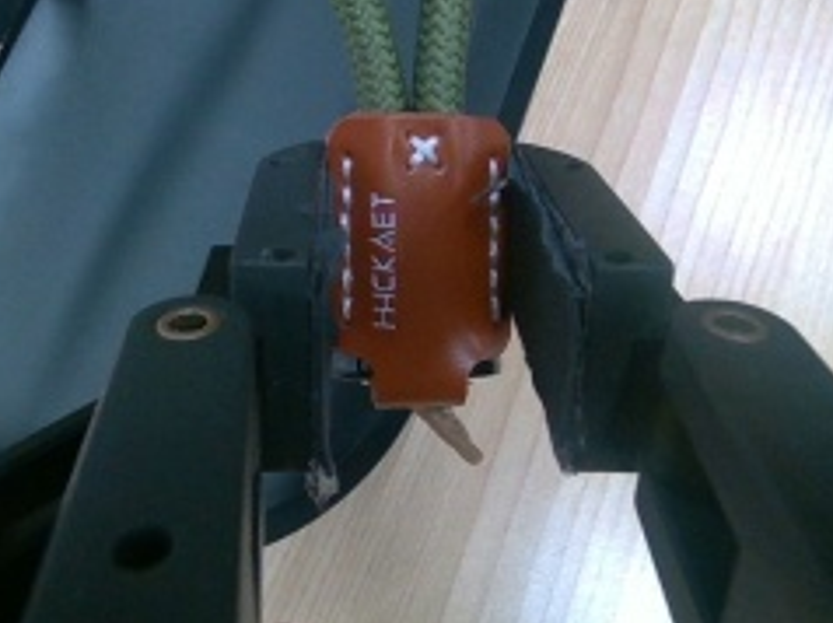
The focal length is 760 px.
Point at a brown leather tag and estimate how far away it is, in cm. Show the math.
Pixel: (418, 166)
Edge pixels: (418, 117), (418, 404)
Span in pixels = 404 - 117 = 287 px
Physical span ~ 4.0 cm
Depth = focal length * physical span / span in pixels = 760 * 4.0 / 287 = 10.6 cm
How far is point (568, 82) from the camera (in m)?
0.25
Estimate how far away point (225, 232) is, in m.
0.23
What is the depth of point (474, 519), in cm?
23.2
